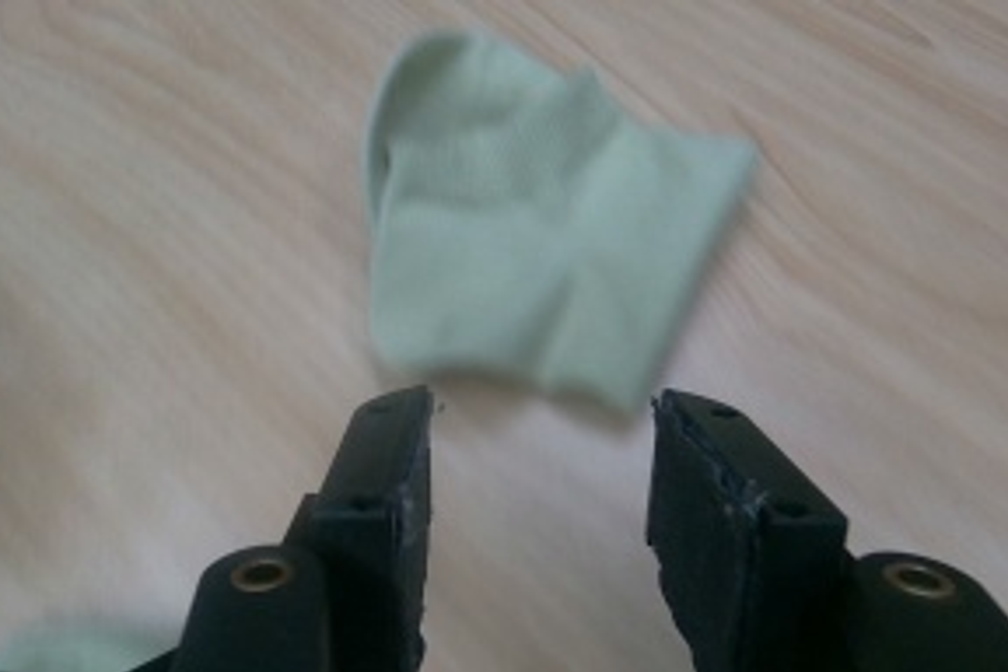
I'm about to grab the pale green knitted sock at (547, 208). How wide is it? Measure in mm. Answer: Something like 90 millimetres.
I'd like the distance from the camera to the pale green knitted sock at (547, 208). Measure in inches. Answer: The depth is 8.2 inches.
